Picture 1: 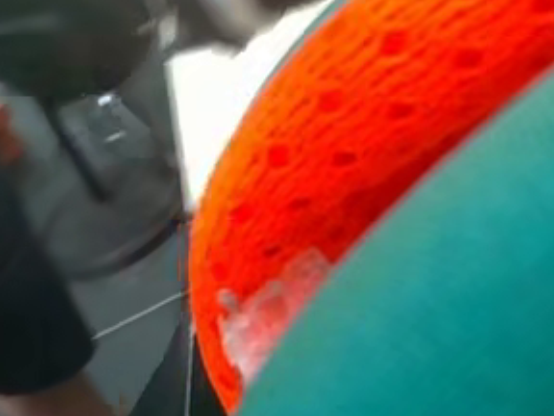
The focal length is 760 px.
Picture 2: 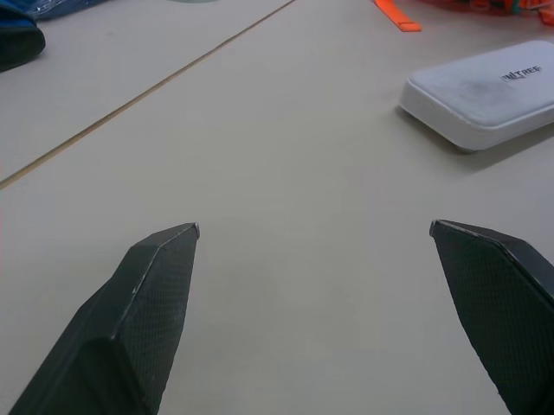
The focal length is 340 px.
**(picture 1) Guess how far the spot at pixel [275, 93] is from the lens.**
Estimated at 0.063 m.

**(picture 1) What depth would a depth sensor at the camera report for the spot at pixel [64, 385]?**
0.892 m.

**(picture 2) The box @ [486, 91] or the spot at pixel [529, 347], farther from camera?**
Farther: the box @ [486, 91]

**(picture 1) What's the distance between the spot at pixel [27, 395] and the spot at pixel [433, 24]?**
Around 0.902 m.

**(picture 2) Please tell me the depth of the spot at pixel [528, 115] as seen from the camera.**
Looks like 0.219 m.

